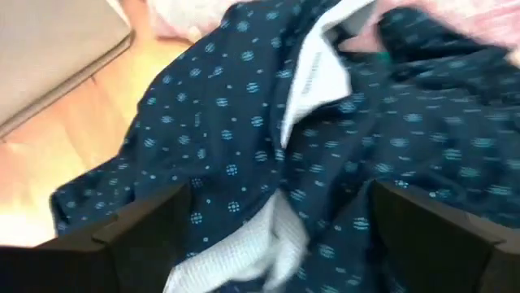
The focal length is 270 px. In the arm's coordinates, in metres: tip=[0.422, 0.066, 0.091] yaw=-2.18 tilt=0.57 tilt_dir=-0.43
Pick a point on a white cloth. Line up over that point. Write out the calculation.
White cloth: at (262, 249)
Where the gripper would land: (282, 192)
Gap right in the picture ~ -0.008 m
Gap up in the picture ~ -0.023 m
Picture right, in the arm's axes = (cos(yaw), sin(yaw)) = (cos(-2.18), sin(-2.18)) = (-0.572, -0.820)
Picture up, in the arm's axes = (-sin(yaw), cos(yaw)) = (0.820, -0.572)
Move = gap right * picture right + gap up * picture up = -0.008 * (-0.572, -0.820) + (-0.023) * (0.820, -0.572) = (-0.014, 0.020) m
Target = tip + move = (0.422, 0.066) + (-0.014, 0.020) = (0.408, 0.086) m
Distance to move = sqrt((-0.014)**2 + 0.020**2) = 0.024 m
Lined up already (within 0.02 m)? 0.024 >= 0.02, so no
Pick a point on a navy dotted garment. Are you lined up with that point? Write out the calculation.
Navy dotted garment: at (419, 133)
Where the gripper would land: (282, 192)
Gap right in the picture ~ 0.062 m
Gap up in the picture ~ 0.027 m
Picture right, in the arm's axes = (cos(yaw), sin(yaw)) = (cos(-2.18), sin(-2.18)) = (-0.572, -0.820)
Picture up, in the arm's axes = (-sin(yaw), cos(yaw)) = (0.820, -0.572)
Move = gap right * picture right + gap up * picture up = 0.062 * (-0.572, -0.820) + 0.027 * (0.820, -0.572) = (-0.013, -0.066) m
Target = tip + move = (0.422, 0.066) + (-0.013, -0.066) = (0.409, 0.000) m
Distance to move = sqrt((-0.013)**2 + (-0.066)**2) = 0.067 m
Lined up (within 0.02 m)? 0.067 >= 0.02, so no
